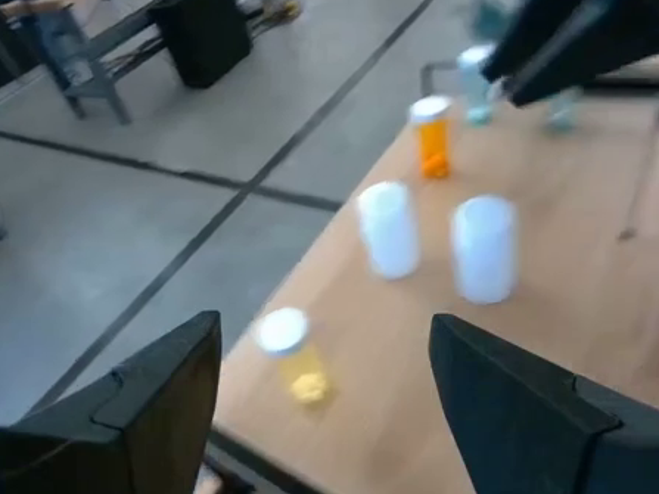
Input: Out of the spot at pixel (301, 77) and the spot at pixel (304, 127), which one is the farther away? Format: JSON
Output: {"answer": "spot at pixel (301, 77)"}
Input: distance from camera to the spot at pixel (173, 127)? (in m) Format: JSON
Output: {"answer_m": 3.00}
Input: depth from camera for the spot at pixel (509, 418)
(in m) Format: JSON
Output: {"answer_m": 0.08}
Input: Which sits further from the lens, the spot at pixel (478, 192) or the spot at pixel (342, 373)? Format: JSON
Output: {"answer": "spot at pixel (478, 192)"}
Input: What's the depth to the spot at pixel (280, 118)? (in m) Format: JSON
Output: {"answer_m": 2.74}
